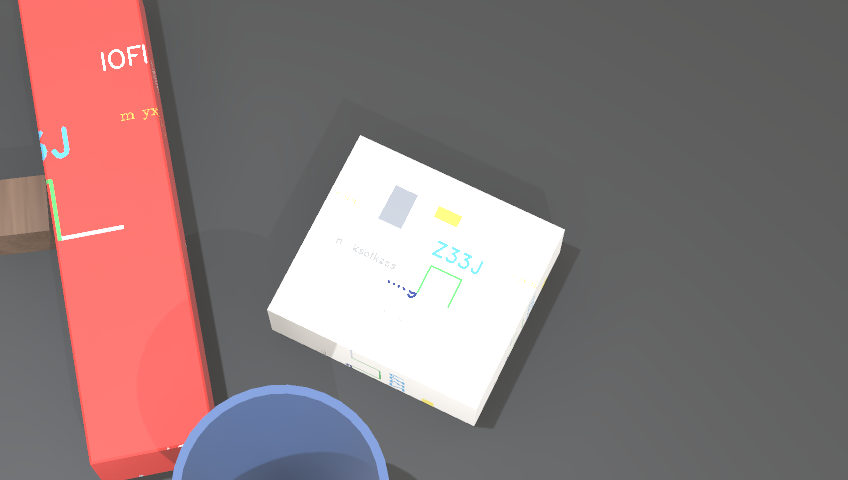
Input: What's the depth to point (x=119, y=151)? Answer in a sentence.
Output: From the look of it, point (x=119, y=151) is 29.7 inches from the camera.
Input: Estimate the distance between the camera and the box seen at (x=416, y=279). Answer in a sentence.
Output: In this image, the depth of the box seen at (x=416, y=279) is roughly 29.5 inches.
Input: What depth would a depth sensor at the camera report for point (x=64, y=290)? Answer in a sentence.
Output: From the viewpoint of this photo, point (x=64, y=290) is 29.1 inches away.
